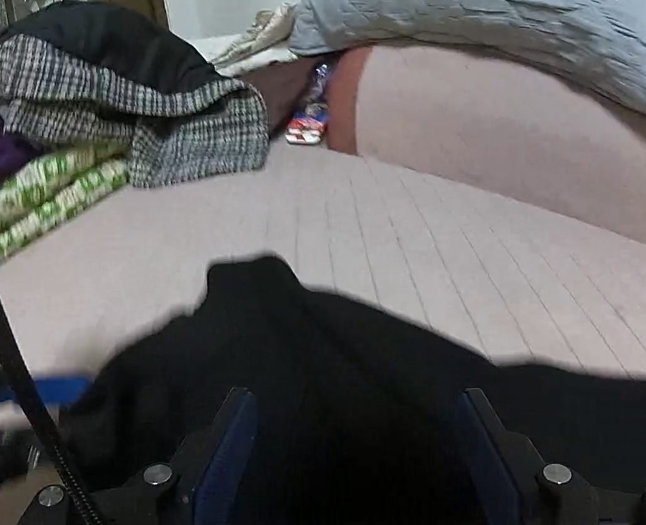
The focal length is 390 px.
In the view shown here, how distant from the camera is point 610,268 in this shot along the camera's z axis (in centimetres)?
31.3

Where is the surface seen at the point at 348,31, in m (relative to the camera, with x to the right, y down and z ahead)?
(0.036, -0.384, 0.564)

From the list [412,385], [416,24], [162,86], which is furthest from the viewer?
[162,86]

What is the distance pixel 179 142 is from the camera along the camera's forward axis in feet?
2.027

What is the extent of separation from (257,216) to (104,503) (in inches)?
15.96

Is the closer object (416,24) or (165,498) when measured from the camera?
(165,498)

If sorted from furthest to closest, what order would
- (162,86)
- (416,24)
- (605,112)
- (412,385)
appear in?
(162,86), (416,24), (605,112), (412,385)

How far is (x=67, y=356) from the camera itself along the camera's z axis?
0.963 feet

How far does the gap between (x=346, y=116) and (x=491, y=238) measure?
0.347 meters

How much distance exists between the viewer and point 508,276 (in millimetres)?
320

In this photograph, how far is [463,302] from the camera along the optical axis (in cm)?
30.0

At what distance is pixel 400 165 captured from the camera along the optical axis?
1.883ft

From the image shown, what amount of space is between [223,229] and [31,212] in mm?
366

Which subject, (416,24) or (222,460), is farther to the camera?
(416,24)

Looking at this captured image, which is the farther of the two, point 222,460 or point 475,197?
point 475,197

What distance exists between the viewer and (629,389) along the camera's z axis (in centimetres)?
19.5

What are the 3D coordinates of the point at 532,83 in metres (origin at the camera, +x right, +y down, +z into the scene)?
(0.263, -0.238, 0.414)

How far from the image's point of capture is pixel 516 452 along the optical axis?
0.249 feet

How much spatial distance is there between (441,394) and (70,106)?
0.614 meters

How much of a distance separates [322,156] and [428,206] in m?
0.233

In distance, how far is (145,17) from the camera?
0.508m

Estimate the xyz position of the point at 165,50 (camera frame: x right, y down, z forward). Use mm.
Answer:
(-272, -367, 560)

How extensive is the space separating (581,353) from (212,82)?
2.139 feet
